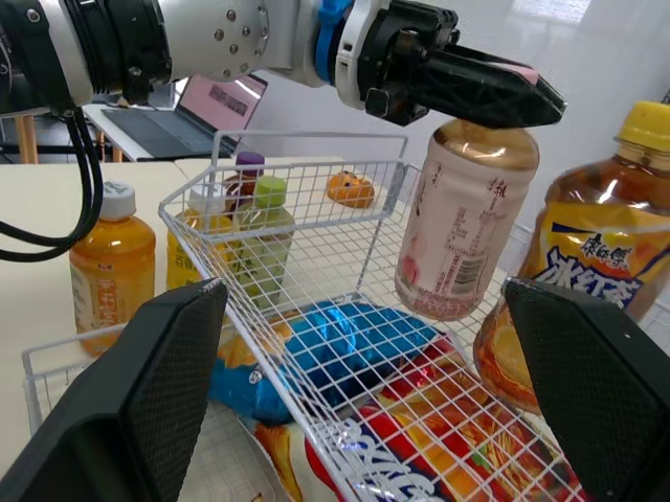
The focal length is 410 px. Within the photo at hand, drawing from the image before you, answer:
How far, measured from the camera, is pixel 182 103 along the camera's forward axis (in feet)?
3.478

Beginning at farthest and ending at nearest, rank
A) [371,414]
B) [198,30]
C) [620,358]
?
[371,414] > [198,30] > [620,358]

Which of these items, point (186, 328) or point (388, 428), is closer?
point (186, 328)

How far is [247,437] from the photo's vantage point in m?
0.321

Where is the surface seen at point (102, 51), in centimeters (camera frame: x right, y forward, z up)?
(-11.1, 19.3, 9.9)

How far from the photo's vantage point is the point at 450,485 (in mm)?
255

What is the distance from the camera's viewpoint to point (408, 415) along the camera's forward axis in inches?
11.51

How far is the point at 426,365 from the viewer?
338mm

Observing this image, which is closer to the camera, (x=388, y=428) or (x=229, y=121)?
(x=388, y=428)

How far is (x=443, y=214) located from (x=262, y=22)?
0.482 feet

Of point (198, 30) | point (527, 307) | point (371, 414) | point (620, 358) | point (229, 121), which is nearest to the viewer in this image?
point (620, 358)

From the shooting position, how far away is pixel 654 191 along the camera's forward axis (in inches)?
6.71

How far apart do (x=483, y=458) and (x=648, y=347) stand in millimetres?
242

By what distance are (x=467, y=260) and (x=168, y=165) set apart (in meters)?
0.622

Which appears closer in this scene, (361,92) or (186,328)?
(186,328)

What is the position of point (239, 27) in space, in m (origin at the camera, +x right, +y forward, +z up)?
(-0.051, 0.217, 0.123)

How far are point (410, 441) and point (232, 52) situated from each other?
265 millimetres

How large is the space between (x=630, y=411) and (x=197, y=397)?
75mm

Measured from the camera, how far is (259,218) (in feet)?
1.258

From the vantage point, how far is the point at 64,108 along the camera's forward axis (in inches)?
7.84

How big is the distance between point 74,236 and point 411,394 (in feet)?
0.868

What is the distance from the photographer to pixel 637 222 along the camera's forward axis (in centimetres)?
17.1

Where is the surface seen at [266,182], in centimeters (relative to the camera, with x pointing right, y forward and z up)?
(-6.3, 37.7, 6.8)
